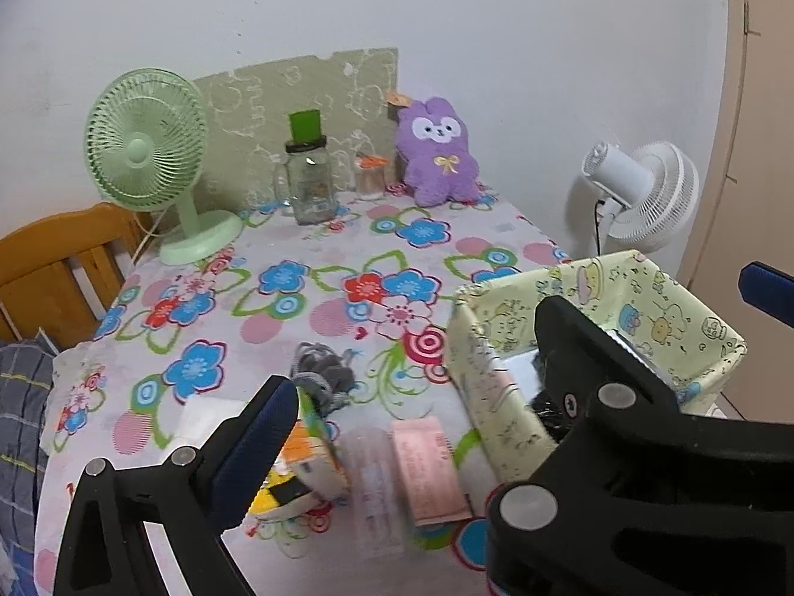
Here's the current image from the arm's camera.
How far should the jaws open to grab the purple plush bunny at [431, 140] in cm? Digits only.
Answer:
11.7
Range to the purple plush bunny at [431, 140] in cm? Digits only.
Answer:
62.0
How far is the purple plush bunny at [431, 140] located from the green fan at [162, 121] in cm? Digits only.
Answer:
45.0
